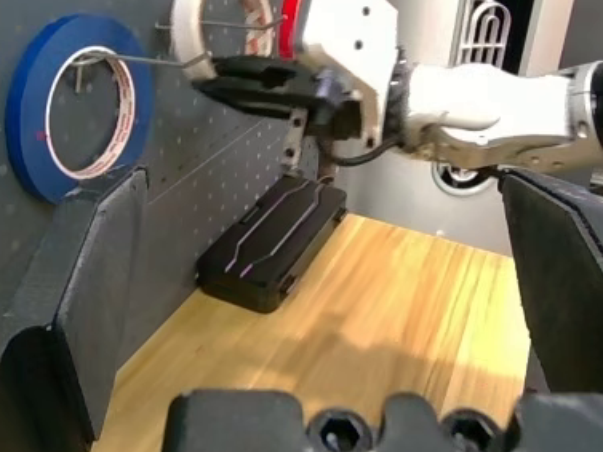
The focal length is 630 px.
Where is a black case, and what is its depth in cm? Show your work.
Pixel: (271, 237)
Edge pixels: (242, 217), (307, 267)
Size in the image = sqrt((307 - 242)**2 + (267 - 217)**2) = 82 px
Real size ~ 8.5 cm
Depth = focal length * real size / size in the image = 630 * 8.5 / 82 = 65.3 cm
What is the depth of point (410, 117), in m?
0.398
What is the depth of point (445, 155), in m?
0.415
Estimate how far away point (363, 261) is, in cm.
64.2
